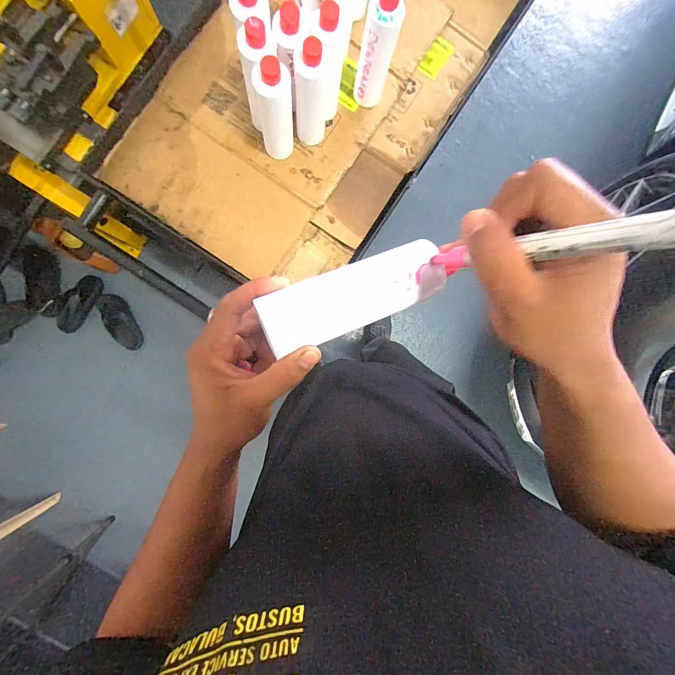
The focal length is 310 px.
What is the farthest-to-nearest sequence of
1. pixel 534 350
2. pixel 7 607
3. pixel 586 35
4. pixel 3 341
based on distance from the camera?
pixel 586 35
pixel 3 341
pixel 7 607
pixel 534 350

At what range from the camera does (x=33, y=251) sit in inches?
47.33

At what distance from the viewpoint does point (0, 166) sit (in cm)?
82.8

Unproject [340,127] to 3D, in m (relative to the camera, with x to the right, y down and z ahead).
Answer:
(0.006, -0.382, 0.571)

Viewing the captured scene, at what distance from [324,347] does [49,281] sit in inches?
45.21

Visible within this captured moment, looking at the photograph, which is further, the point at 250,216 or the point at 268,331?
the point at 250,216

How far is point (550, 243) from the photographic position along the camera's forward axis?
0.162 m

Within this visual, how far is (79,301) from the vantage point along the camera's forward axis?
4.126 ft

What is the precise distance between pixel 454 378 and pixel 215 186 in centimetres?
123.3

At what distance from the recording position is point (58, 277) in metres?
1.284

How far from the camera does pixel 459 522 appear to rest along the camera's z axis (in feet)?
1.108

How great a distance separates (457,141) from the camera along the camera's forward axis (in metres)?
1.403

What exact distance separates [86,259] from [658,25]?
264.8cm

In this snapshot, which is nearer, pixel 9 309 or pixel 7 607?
pixel 7 607

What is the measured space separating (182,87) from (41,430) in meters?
1.450

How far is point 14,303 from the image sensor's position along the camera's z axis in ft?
4.090

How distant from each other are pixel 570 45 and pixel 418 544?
219.7 centimetres

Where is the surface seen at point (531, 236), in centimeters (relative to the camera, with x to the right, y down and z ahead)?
(10.6, -5.5, 17.1)

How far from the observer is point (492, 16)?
655mm

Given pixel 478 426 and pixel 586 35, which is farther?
pixel 586 35

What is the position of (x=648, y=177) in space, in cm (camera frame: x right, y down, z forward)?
(106.1, -54.6, 106.9)

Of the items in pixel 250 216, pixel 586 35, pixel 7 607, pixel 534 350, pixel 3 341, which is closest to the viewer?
pixel 534 350

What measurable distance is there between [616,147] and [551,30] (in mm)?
624
